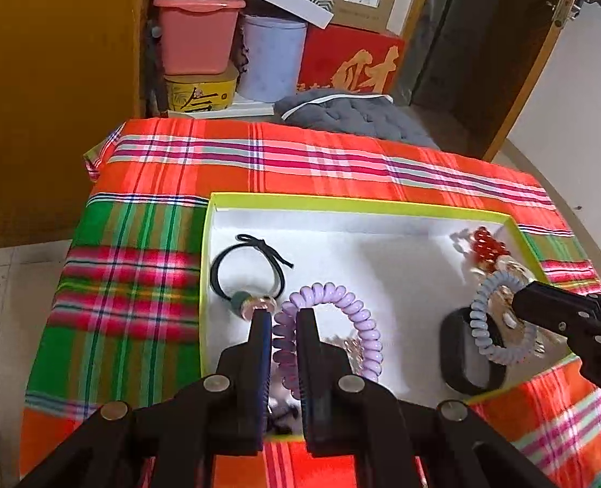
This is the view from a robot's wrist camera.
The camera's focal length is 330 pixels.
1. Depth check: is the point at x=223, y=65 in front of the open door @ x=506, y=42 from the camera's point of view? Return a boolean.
True
